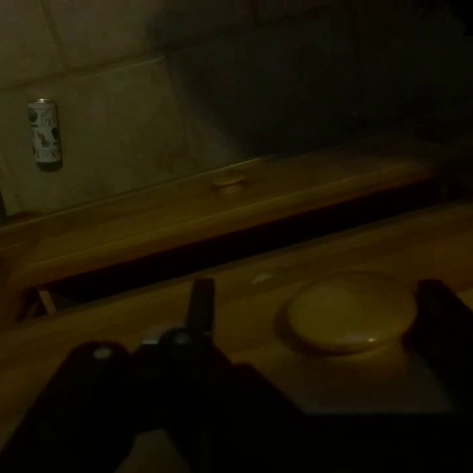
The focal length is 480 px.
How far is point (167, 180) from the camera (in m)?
0.776
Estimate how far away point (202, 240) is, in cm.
54.1
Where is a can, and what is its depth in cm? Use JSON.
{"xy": [45, 133], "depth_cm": 71.4}
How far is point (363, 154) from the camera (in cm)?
62.0
